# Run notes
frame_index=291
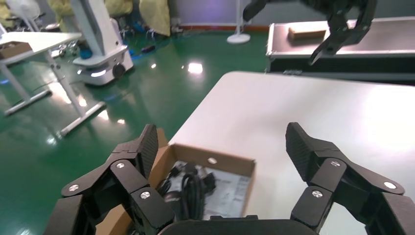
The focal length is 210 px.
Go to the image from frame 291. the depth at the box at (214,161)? 0.43m
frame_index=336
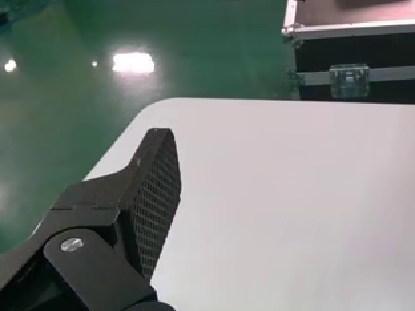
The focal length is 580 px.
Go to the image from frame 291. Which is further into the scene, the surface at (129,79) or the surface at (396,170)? the surface at (129,79)
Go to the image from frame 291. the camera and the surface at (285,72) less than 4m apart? yep
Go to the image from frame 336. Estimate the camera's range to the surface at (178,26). 3.01m
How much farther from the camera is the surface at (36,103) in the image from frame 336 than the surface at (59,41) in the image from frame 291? 1.05m
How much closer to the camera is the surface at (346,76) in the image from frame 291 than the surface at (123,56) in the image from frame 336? 1.35m
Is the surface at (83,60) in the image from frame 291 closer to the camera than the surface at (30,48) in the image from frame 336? yep
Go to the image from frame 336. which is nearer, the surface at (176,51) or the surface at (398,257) the surface at (398,257)
